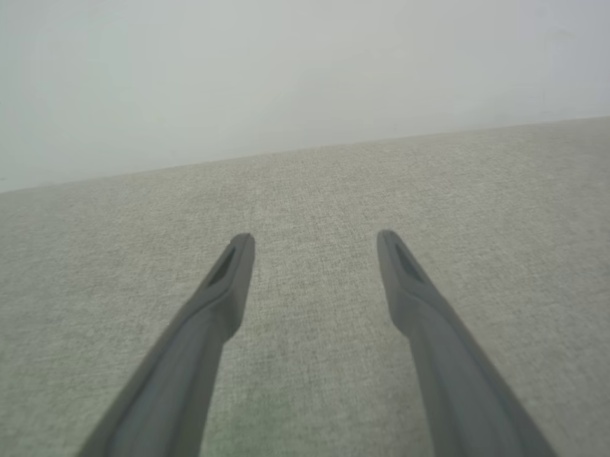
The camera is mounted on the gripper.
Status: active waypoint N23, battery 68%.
### I want to know how far the surface at (175, 124) is from the camera. No need to be exact. Don't use digits.
four hundred ninety-one millimetres

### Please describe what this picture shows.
Two grey gripper fingers reach out over a plain, speckled grey surface, with a pale, blank background beyond it.

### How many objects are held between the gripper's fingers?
None

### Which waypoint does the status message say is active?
The active waypoint is N23.

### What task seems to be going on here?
None that is clear

